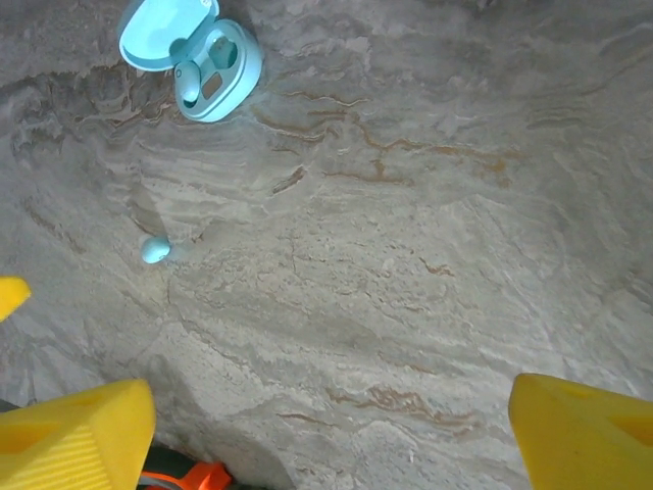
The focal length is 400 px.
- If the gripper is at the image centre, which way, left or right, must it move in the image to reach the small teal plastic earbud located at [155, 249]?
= left
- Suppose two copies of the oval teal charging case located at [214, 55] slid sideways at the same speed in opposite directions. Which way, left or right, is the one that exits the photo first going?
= left
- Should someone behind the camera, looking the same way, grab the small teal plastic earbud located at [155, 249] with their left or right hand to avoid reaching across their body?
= left
